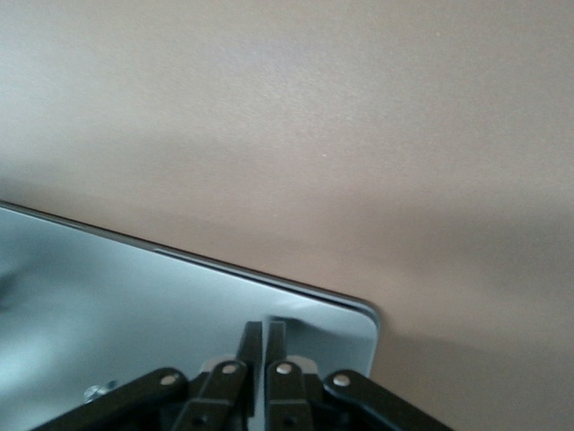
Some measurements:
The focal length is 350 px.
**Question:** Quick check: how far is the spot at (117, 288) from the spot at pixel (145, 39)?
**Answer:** Approx. 14.3 cm.

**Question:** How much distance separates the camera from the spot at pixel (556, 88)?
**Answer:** Approx. 13.7 cm.

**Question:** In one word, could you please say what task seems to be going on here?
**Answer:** Unclear

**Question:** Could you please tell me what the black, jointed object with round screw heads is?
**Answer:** It appears to be the gripper that the camera is mounted on.

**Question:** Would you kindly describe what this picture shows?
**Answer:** A black gripper is over a shiny, silvery tray-like object with a rounded corner, which rests on a plain beige surface.

